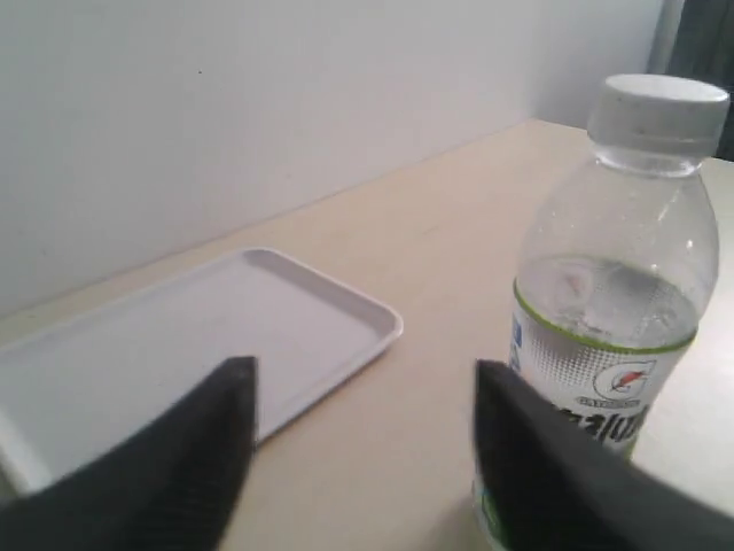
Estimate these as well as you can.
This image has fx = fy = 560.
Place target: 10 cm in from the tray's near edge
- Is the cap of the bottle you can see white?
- Yes, it's white.
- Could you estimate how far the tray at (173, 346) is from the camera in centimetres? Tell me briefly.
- 41.0 centimetres, roughly.
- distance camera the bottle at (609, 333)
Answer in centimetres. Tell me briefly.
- It's 19.8 centimetres away.
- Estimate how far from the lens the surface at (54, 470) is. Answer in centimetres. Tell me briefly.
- Looks like 31.1 centimetres.
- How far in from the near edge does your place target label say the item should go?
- 10 cm
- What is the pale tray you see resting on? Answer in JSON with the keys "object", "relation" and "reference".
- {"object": "tray", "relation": "on", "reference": "table"}
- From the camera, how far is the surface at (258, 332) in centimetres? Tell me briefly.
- Its depth is about 42.8 centimetres.
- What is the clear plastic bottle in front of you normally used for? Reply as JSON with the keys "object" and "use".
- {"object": "bottle", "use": "holding a drink"}
